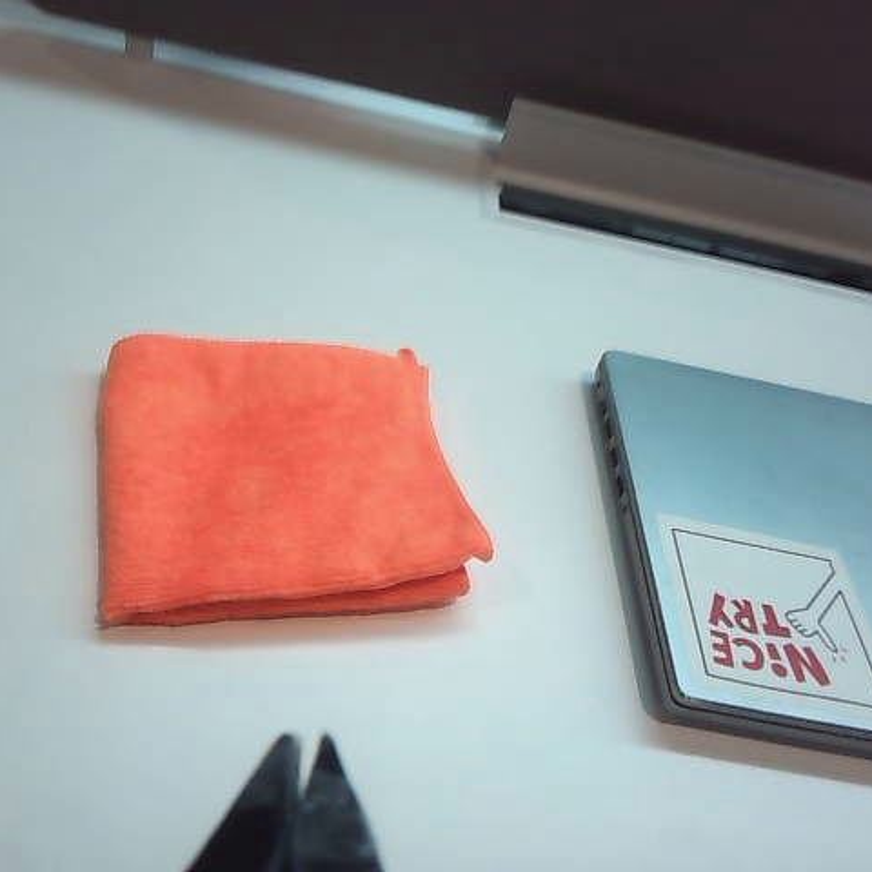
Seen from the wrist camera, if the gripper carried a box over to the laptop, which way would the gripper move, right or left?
right
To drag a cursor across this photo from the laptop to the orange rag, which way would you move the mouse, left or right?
left
